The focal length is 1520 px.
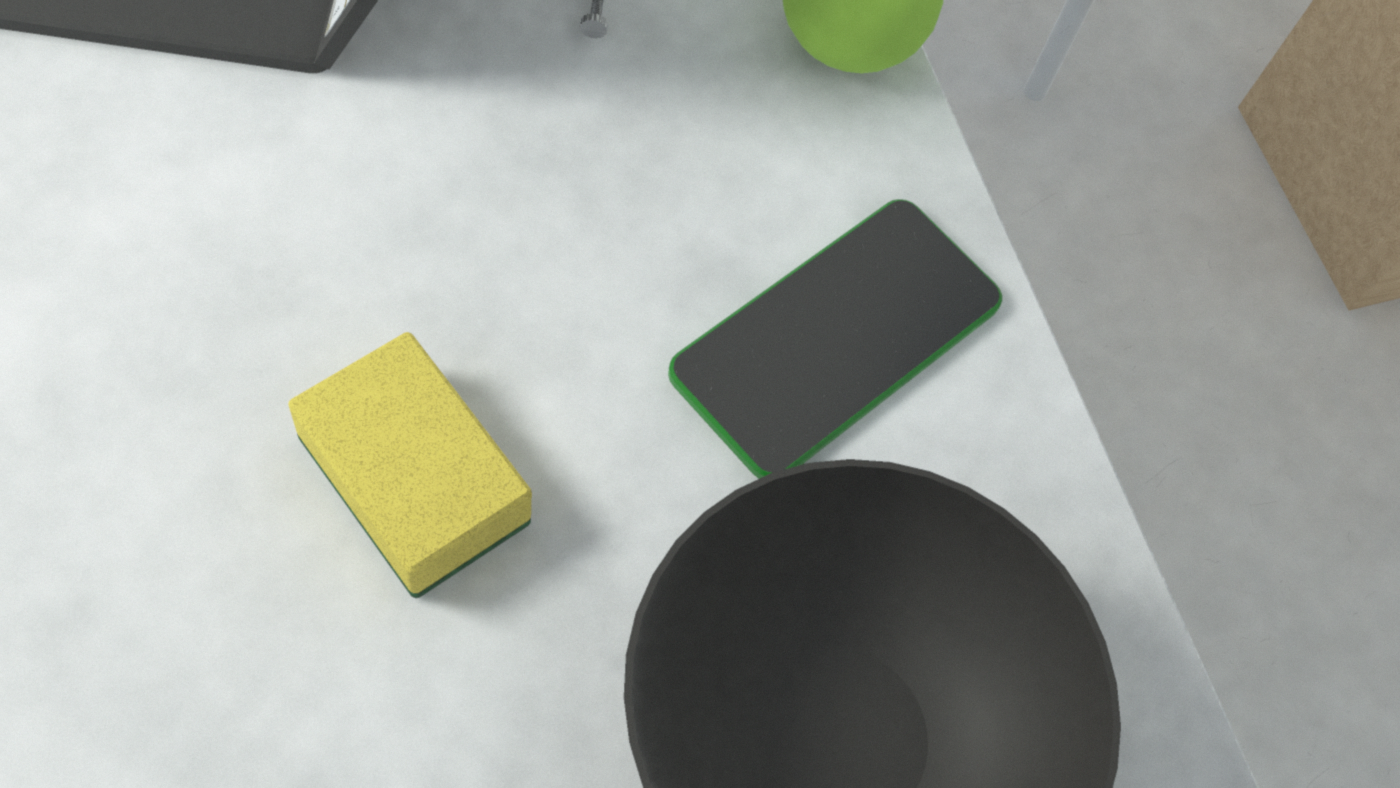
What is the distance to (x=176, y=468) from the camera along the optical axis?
658 mm

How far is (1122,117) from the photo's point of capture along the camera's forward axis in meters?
1.846

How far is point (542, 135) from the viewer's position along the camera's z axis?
2.475 feet

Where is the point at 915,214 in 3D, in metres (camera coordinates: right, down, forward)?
(0.106, -0.088, 0.748)

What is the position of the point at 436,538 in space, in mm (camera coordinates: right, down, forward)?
(-107, 59, 619)

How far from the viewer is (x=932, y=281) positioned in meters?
0.732

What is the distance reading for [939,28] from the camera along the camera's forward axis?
1.876 metres

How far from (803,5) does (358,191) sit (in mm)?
234

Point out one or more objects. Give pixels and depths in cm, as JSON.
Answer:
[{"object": "sponge", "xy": [412, 463], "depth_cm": 63.2}]

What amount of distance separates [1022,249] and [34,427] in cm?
128.3

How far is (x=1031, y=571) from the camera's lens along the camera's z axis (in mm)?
614

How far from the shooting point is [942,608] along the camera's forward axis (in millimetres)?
646

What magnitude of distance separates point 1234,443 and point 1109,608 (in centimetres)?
106.8

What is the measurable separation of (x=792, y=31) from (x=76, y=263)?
1.187 feet

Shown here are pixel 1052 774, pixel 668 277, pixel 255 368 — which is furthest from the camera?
pixel 668 277

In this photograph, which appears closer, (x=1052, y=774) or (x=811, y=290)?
(x=1052, y=774)

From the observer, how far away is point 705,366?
27.51 inches
